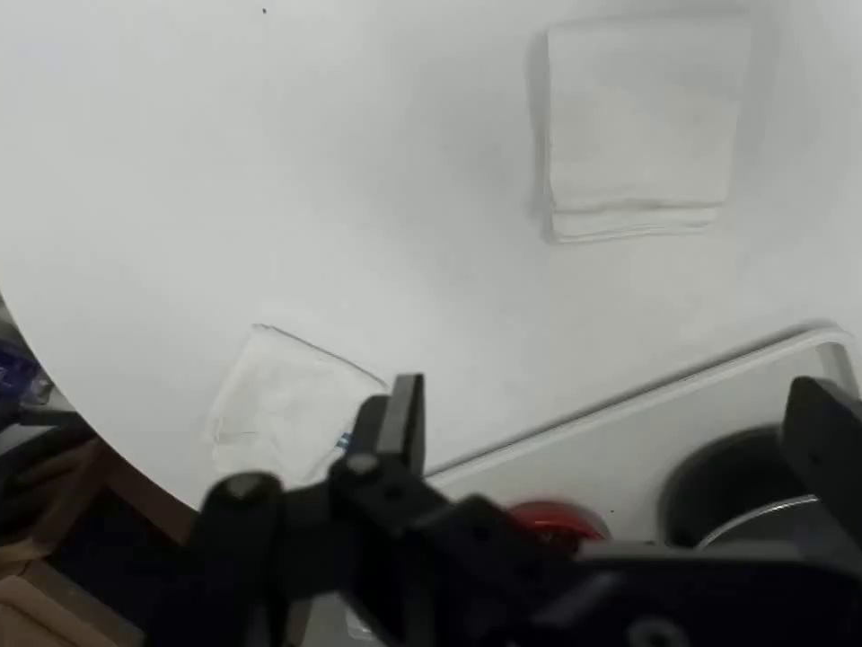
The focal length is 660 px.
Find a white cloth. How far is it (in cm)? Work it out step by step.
Pixel: (646, 73)
Edges: (547, 131), (736, 124)
Size in the image = sqrt((736 - 547)^2 + (131 - 124)^2) = 189 px
Actual size ≈ 15.0 cm
Depth = focal length * actual size / size in the image = 660 * 15.0 / 189 = 52.4 cm
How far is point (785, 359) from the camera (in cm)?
65.1
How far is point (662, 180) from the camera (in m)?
0.55
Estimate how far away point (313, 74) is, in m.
0.52
